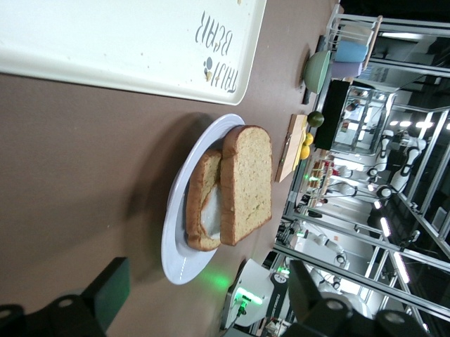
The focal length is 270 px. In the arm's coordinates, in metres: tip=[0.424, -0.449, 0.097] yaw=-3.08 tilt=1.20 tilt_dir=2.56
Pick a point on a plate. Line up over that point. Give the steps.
Plate: pixel (183, 262)
Going straight down, the gripper lands at: (83, 218)
Error right in the picture ~ 0.069 m
Error up in the picture ~ -0.143 m
Picture right, in the arm's axes = (cos(yaw), sin(yaw)) = (cos(-3.08), sin(-3.08)) = (-0.998, -0.062)
Picture up, in the arm's axes = (-sin(yaw), cos(yaw)) = (0.062, -0.998)
Move = error right * picture right + error up * picture up = 0.069 * (-0.998, -0.062) + (-0.143) * (0.062, -0.998) = (-0.078, 0.138) m
New position = tip + move = (0.424, -0.449) + (-0.078, 0.138) = (0.346, -0.311) m
Length of the move = sqrt((-0.078)**2 + 0.138**2) = 0.159 m
Lined up already (within 0.02 m)? 0.159 >= 0.02, so no
